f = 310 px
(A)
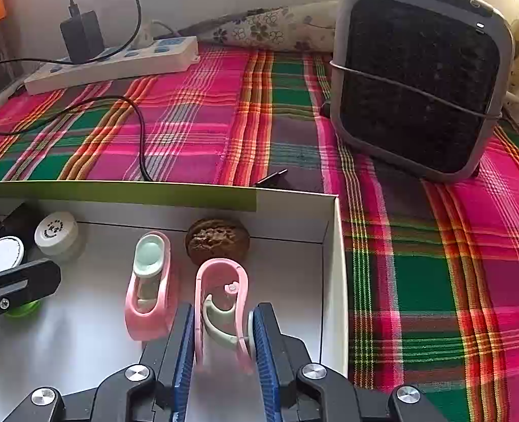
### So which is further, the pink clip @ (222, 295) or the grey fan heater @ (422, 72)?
The grey fan heater.

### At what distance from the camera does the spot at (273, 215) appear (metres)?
Around 0.15 m.

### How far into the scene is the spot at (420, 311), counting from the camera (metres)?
Around 0.14 m.

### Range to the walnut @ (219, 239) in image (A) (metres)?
Around 0.14 m.

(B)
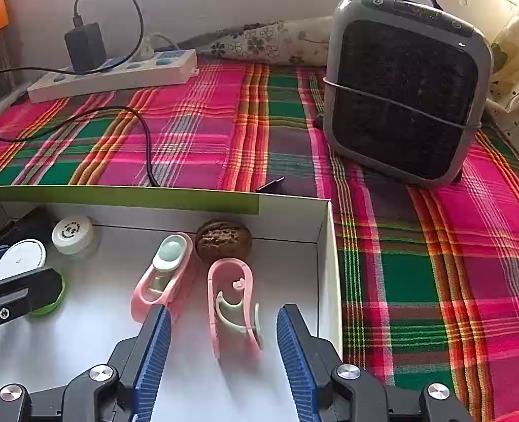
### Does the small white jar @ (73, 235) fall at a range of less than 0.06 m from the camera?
Nope.

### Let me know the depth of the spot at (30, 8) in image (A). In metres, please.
Around 0.36 m.

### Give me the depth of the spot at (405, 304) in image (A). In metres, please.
Around 0.14 m.

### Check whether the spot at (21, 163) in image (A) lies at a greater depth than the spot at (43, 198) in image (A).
Yep.

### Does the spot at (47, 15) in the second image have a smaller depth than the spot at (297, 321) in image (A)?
Nope.

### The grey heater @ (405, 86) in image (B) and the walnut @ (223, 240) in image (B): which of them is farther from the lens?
The grey heater.

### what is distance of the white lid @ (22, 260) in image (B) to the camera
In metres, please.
Around 0.13 m.

